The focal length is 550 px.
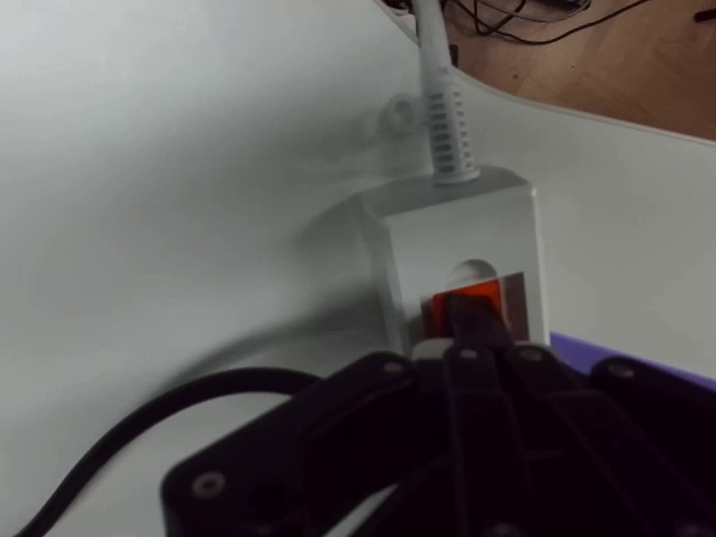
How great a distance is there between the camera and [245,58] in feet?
0.557

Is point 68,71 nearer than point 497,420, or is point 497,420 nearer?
point 497,420

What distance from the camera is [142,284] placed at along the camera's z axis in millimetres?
190

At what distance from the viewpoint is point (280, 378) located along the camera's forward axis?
0.198 metres

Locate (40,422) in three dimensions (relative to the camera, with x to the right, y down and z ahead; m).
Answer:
(-0.114, 0.056, 0.200)

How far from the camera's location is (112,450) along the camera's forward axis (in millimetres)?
194

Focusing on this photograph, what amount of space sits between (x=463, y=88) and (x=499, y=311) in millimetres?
74

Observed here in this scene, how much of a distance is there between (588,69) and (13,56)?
1.020 m

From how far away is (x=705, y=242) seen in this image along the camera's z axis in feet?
0.749

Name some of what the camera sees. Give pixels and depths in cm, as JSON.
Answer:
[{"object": "red-orange switch", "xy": [493, 289], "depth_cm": 16.8}]

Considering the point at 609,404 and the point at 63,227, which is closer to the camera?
the point at 609,404

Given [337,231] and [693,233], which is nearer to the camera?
[337,231]

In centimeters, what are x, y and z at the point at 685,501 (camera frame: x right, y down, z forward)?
(4.5, 3.2, 7.3)

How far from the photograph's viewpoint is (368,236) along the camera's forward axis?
18.6cm

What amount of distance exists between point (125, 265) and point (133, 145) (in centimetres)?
4.0

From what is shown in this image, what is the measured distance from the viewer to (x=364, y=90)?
0.179 meters

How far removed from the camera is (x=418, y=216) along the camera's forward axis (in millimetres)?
156

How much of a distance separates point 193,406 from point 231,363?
0.79 inches
